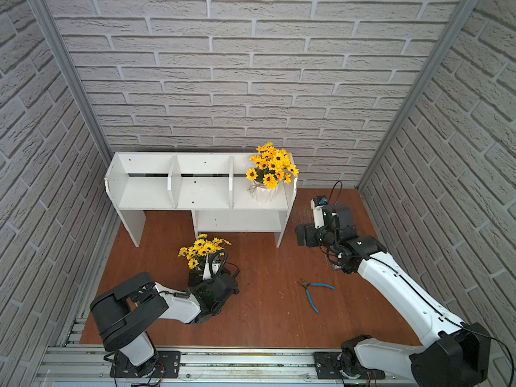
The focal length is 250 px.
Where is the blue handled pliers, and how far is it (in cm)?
(306, 285), 91.7 cm
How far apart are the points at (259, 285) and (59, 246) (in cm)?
69.0
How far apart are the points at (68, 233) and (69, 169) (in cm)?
22.2
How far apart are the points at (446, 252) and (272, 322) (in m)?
0.584
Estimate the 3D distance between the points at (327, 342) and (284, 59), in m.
0.933
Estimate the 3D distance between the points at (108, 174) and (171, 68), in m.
0.422
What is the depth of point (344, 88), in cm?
90.9
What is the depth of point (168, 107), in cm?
97.2
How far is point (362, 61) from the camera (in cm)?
84.0
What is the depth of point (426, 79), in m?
0.843
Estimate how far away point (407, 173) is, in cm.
95.5
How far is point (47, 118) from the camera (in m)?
0.758
